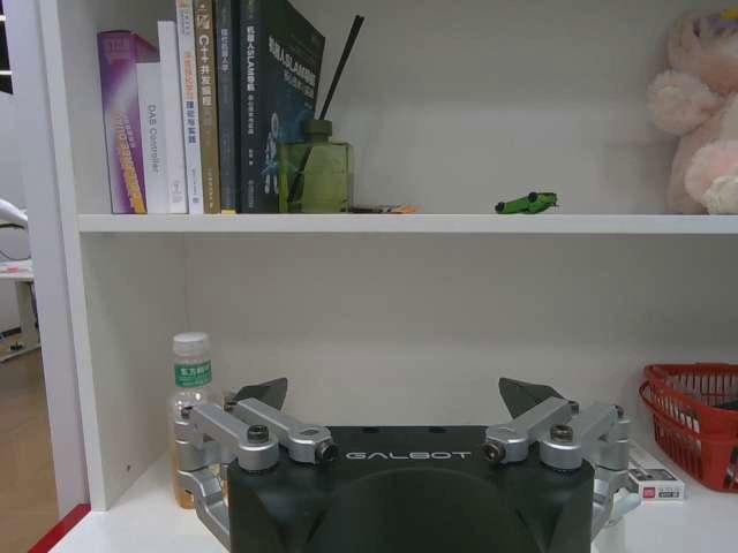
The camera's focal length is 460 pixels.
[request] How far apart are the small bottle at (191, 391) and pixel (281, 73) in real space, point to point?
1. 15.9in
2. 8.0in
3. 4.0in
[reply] 1.
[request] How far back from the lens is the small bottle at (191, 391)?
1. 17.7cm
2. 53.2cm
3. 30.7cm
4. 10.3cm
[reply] 2.
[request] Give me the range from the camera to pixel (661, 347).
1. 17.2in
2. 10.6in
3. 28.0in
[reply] 3.
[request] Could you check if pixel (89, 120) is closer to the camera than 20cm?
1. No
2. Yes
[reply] 1.
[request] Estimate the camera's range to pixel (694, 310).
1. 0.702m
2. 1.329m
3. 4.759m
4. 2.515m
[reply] 1.
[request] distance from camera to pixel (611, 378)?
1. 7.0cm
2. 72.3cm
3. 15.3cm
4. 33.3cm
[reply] 2.
